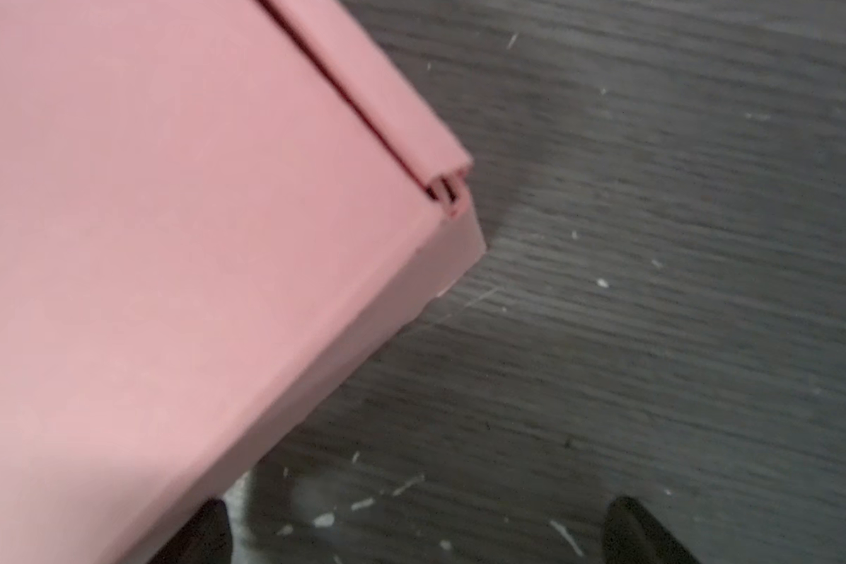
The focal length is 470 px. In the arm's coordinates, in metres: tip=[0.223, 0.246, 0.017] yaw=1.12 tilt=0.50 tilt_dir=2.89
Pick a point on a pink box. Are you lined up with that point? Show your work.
Pink box: pixel (124, 200)
Spot straight below the gripper: (420, 504)
Offset right in the picture ≈ -0.037 m
Offset up in the picture ≈ 0.056 m
Picture right, in the arm's axes = (cos(yaw), sin(yaw)) = (cos(1.12), sin(1.12)) = (0.436, 0.900)
Picture up, in the arm's axes = (-sin(yaw), cos(yaw)) = (-0.900, 0.436)
Move = offset right × picture right + offset up × picture up = -0.037 × (0.436, 0.900) + 0.056 × (-0.900, 0.436) = (-0.067, -0.009) m
New position = tip + move = (0.223, 0.246) + (-0.067, -0.009) = (0.156, 0.237) m
Length of the move = √((-0.067)² + (-0.009)²) = 0.068 m
Lined up (within 0.02 m)? 0.068 ≥ 0.02, so no
